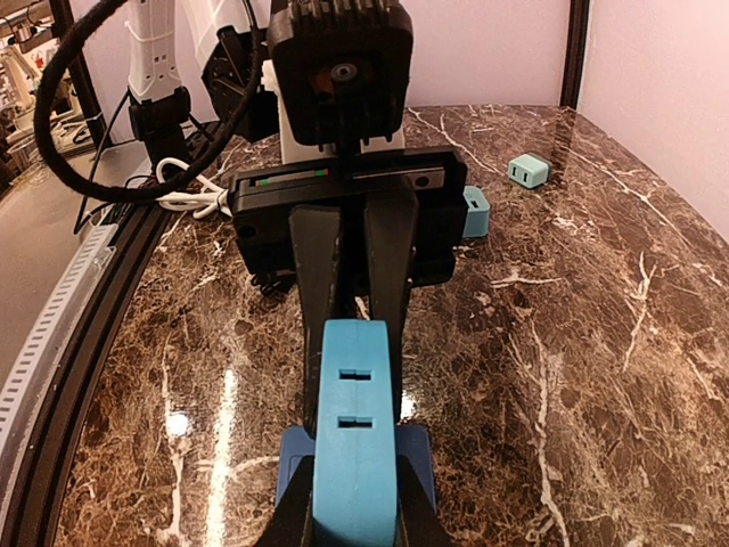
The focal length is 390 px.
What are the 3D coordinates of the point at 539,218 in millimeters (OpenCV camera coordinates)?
(203, -62, 392)

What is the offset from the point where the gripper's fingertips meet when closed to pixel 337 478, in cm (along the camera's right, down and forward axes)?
(-0.4, -1.2, -2.4)

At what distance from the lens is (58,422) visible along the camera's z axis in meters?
0.244

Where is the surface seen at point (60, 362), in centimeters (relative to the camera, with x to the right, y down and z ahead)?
(-27.4, 8.3, 28.8)

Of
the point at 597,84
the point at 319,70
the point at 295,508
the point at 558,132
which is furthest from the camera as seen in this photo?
the point at 597,84

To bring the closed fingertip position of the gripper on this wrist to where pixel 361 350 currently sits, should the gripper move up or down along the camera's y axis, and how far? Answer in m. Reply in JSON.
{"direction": "up", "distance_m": 0.033}

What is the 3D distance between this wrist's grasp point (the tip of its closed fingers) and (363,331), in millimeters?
38

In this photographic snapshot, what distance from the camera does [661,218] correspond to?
1.251 ft

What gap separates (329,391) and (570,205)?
428 millimetres

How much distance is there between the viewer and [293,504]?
0.226 feet

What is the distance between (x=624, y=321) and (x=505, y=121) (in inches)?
17.75

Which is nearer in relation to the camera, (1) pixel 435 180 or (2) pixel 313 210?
(2) pixel 313 210

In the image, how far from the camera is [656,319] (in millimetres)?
274

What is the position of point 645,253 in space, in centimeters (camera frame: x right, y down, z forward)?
(31.1, -2.2, 33.7)

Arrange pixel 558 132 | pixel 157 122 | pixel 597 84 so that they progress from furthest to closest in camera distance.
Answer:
pixel 597 84 > pixel 558 132 > pixel 157 122

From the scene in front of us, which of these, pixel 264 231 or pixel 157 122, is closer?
pixel 264 231

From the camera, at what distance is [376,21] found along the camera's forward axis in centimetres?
7.6

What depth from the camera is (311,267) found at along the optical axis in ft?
0.431

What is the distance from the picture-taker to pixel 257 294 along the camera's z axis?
34.0cm

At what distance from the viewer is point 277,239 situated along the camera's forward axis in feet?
0.508

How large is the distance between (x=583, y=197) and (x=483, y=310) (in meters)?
0.246

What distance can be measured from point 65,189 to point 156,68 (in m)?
0.353

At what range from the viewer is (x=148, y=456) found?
22.7 centimetres

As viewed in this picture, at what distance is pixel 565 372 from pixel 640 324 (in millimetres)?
99

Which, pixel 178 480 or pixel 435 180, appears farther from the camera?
pixel 178 480

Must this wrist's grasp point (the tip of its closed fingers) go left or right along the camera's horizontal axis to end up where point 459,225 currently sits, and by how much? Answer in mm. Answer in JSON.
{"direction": "right", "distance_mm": 47}

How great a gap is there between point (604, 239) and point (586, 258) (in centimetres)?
4.7
